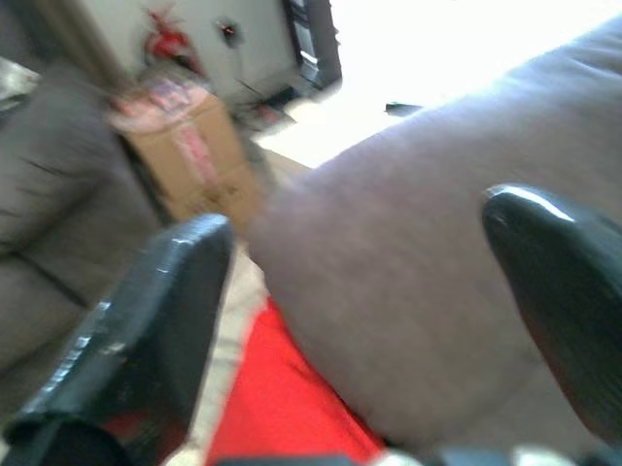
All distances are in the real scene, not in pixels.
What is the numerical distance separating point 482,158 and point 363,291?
0.552ft

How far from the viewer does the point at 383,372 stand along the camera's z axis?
0.307 meters

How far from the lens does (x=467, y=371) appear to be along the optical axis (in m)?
0.313

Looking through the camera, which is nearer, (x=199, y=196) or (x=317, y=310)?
(x=317, y=310)

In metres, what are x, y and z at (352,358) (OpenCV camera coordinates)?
(0.035, 0.106, 0.313)

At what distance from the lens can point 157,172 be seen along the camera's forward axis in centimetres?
94.3

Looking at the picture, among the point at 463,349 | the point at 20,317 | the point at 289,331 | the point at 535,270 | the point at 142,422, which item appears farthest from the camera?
the point at 20,317

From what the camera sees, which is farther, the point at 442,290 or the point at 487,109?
the point at 487,109

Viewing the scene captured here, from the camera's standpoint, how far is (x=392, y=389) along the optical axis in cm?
30.8

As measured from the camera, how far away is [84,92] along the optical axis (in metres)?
0.845

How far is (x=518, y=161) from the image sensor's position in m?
0.356

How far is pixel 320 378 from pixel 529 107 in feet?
1.112

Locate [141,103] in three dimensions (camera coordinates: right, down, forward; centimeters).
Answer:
(-42.4, -31.2, 99.5)

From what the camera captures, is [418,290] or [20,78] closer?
[418,290]

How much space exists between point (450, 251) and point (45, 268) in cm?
77.3

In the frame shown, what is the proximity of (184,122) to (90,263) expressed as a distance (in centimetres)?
37.3

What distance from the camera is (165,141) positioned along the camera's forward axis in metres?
0.916

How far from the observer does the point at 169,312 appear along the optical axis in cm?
6.4

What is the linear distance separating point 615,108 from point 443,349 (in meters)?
0.304

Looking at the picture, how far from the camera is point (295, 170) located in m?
0.836

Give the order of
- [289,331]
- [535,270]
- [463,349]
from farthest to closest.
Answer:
1. [289,331]
2. [463,349]
3. [535,270]

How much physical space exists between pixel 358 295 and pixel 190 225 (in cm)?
24.7

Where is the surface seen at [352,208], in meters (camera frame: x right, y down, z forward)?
(0.039, -0.016, 0.349)
